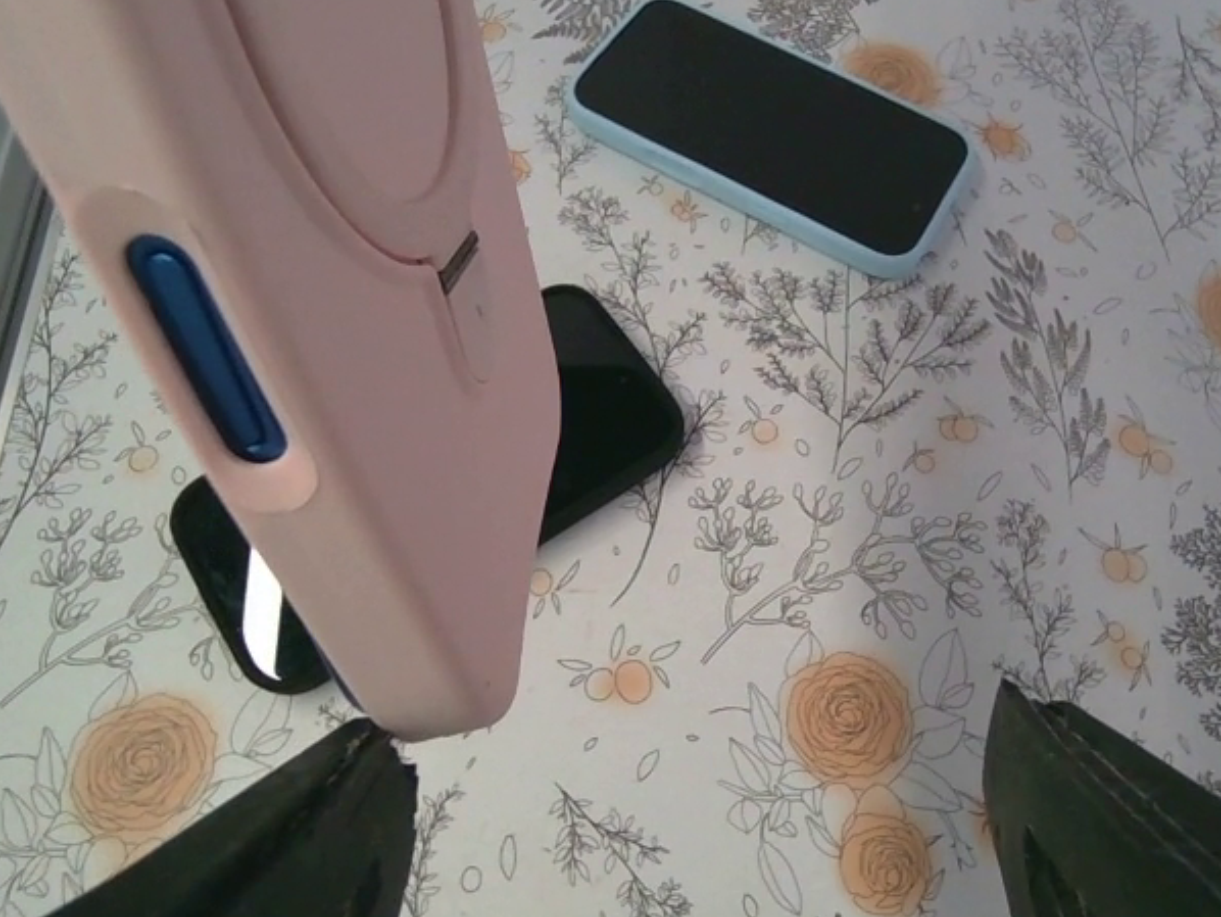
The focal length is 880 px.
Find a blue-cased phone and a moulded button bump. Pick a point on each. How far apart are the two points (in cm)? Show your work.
Blue-cased phone: at (693, 94), depth ≈ 34.0 cm
Moulded button bump: at (170, 282), depth ≈ 6.2 cm
Offset across the image ≈ 13.1 cm
Depth offset = 34.0 - 6.2 = 27.8 cm
Straight-line distance = √(offset across the image² + depth offset²) = √(13.1² + 27.8²) = 30.7 cm
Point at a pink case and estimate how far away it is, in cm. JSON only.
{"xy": [241, 92], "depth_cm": 6.2}
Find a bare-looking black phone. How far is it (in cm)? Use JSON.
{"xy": [621, 429], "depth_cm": 28.6}
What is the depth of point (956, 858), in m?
0.25
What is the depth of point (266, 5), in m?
0.06
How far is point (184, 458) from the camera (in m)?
0.28
